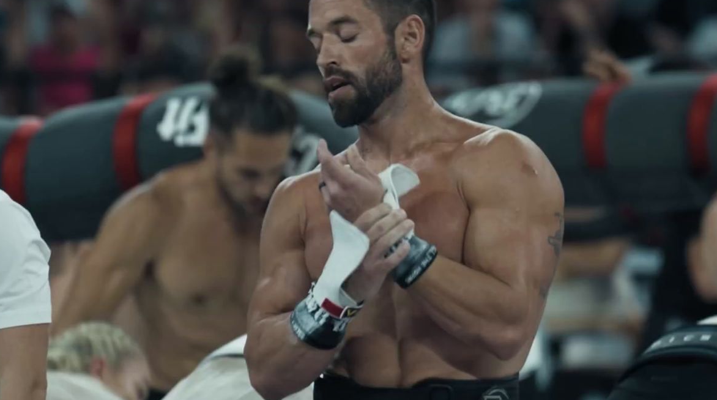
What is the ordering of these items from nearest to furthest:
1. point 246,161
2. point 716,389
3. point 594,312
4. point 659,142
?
point 716,389
point 246,161
point 659,142
point 594,312

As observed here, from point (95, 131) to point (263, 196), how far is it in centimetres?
155

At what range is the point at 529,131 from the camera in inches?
381

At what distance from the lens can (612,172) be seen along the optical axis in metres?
9.58

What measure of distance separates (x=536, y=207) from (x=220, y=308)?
3630 millimetres

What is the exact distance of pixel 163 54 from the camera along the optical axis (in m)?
14.2

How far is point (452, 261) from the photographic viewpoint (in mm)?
4382

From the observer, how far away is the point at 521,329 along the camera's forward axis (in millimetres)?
4432

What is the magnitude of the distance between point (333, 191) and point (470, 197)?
0.44 meters

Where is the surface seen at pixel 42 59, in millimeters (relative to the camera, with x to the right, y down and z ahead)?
(-1637, -730, 14196)

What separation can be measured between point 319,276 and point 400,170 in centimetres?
27

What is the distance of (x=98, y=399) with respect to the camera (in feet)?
21.1

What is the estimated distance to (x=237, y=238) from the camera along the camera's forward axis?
8.19 meters

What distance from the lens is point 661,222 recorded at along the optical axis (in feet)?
41.6

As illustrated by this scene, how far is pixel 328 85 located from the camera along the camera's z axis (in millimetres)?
4667

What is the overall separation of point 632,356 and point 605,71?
306 centimetres

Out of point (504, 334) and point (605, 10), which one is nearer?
point (504, 334)

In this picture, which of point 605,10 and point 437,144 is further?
point 605,10

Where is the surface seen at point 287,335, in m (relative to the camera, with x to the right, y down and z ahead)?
(-0.12, 0.22, 4.45)

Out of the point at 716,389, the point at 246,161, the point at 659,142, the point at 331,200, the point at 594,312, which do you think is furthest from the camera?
the point at 594,312

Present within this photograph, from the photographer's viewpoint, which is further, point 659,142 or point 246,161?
point 659,142

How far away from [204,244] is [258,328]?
355 cm

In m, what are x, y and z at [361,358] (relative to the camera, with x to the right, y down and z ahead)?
(0.00, 0.27, 4.66)
